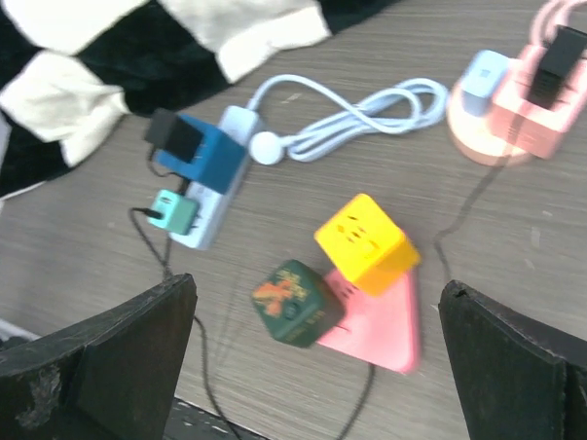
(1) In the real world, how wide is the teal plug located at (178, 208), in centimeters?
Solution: Looks like 4.5 cm.
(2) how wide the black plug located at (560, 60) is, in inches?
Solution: Just about 0.9 in.
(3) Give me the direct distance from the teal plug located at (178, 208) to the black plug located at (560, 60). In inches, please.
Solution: About 14.5 in, straight-line.
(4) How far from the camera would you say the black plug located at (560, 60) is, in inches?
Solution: The black plug located at (560, 60) sits about 11.2 in away.
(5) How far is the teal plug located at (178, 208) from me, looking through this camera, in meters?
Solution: I'd estimate 0.449 m.
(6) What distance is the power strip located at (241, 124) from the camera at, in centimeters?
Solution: Around 48.9 cm.
